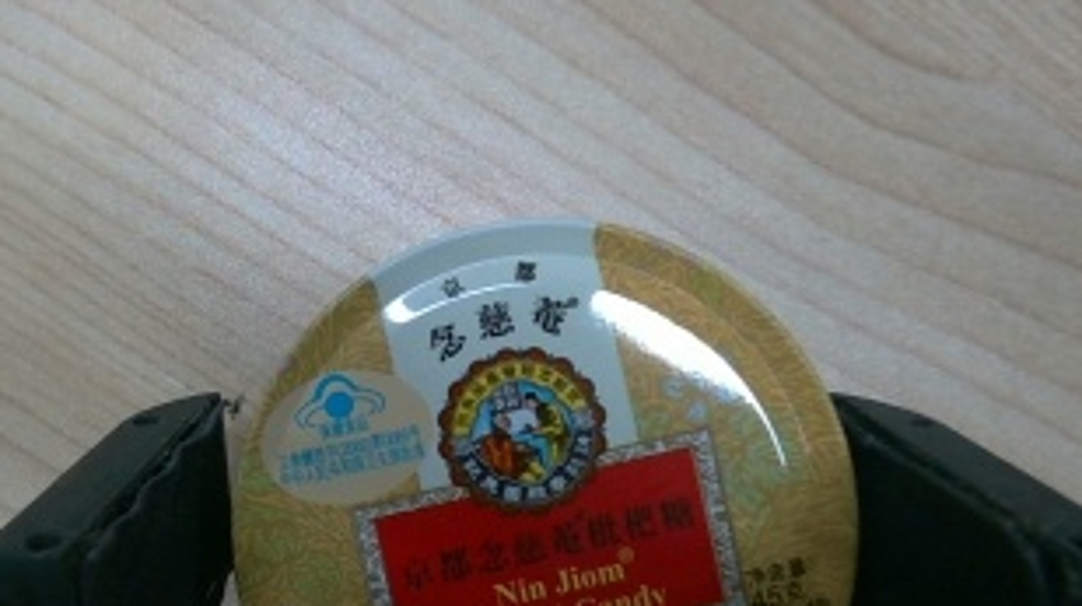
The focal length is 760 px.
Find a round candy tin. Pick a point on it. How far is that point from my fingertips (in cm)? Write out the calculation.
Where the fingertips would meet: pixel (514, 429), depth ≈ 11.2 cm
Round candy tin: pixel (544, 530), depth ≈ 7.5 cm
Ahead = object depth − fingertip depth = 7.5 − 11.2 = -3.7 cm
Right of the fingertips ≈ 0.0 cm
Down from the fingertips ≈ 0.8 cm
Distance = √(ahead² + right² + down²) = √((-3.7)² + 0.0² + 0.8²) = 3.8 cm
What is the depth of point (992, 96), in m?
0.108
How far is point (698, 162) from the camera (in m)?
0.108
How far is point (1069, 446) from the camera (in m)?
0.109
